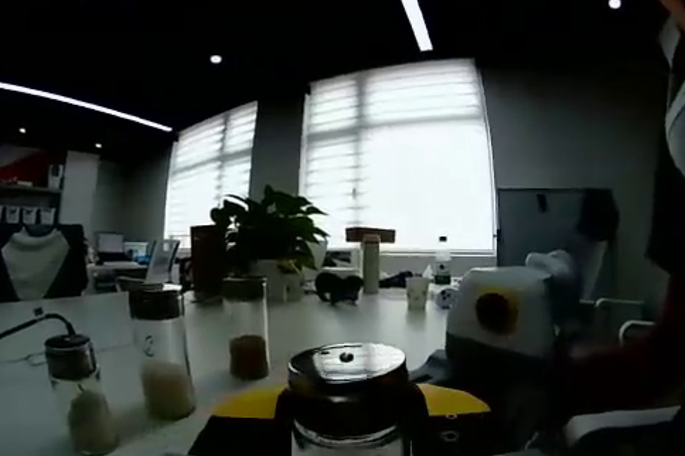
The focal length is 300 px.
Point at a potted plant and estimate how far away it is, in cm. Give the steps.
Pixel: (269, 231)
Opposite edges: (233, 270), (303, 197)
Size in the image = √((303 − 233)² + (270 − 197)²) = 101 px
Physical size ≈ 32.7 cm
Distance from the camera = focal length × physical size / size in the image = 300 × 32.7 / 101 = 97.1 cm
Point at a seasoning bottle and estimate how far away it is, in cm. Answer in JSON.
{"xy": [156, 305], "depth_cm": 20.8}
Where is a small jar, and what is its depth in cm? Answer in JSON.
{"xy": [245, 293], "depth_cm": 32.6}
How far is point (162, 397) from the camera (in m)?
0.21
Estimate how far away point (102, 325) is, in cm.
44.6
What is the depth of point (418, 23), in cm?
164.5
